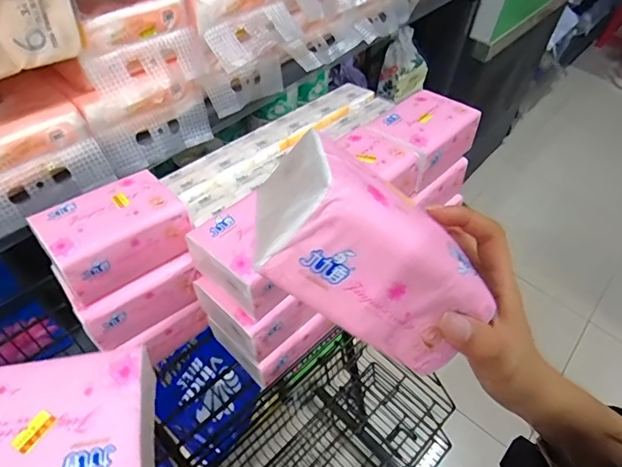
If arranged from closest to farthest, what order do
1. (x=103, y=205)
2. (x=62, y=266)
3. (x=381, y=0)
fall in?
1. (x=62, y=266)
2. (x=103, y=205)
3. (x=381, y=0)

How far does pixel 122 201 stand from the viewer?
1.412ft

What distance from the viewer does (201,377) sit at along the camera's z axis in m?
1.007

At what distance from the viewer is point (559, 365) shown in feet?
5.300

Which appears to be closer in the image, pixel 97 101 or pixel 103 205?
pixel 103 205

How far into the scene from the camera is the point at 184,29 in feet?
1.889

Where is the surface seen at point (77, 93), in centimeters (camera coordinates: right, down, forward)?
(-27.7, -16.6, 54.7)

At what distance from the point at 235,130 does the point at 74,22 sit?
0.508 m

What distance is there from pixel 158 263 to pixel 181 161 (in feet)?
1.964

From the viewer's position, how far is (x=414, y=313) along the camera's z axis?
219 mm

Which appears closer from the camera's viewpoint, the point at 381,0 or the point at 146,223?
the point at 146,223

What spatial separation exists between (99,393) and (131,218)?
18.3cm

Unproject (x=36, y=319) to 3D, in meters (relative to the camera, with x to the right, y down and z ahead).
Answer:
(-0.391, 0.123, 0.660)

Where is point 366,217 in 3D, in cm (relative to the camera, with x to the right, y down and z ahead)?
(2.5, -0.7, 19.8)

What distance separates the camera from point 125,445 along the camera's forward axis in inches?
10.14

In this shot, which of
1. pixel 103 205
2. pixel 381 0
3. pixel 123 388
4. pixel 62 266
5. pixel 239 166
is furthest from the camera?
pixel 381 0

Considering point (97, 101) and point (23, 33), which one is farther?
point (97, 101)

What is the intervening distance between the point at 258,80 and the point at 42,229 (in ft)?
1.336

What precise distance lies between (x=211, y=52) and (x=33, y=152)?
9.77 inches

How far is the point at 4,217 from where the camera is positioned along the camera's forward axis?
0.512 m

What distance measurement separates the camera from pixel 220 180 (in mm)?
502

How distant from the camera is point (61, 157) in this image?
535mm

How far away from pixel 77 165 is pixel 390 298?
471 mm
